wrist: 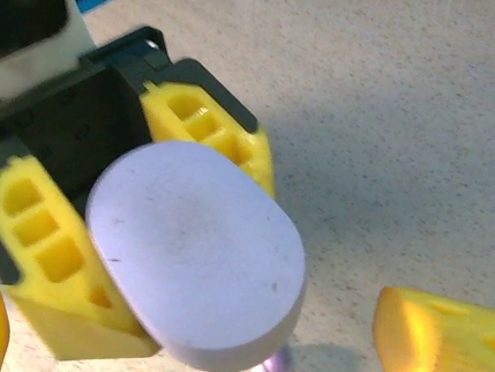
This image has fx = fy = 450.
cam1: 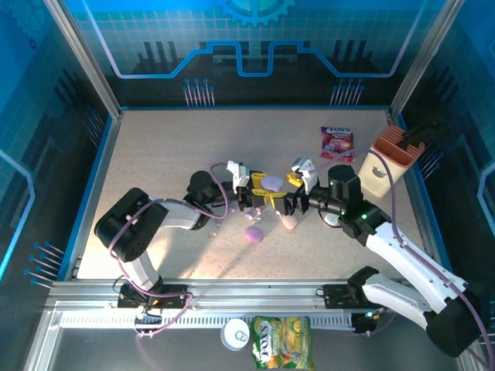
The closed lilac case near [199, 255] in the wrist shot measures 4.1 centimetres across.
